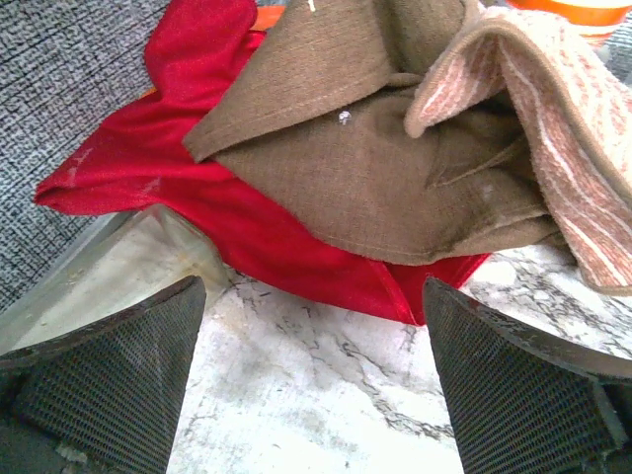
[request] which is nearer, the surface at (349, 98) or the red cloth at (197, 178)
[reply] the surface at (349, 98)
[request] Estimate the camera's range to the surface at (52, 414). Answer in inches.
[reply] around 2.5in
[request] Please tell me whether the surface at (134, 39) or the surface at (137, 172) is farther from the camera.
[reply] the surface at (134, 39)
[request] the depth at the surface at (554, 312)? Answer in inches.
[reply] around 9.5in
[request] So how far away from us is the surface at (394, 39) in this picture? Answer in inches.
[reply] around 9.6in
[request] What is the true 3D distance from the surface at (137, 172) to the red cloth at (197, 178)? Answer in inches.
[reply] around 1.5in
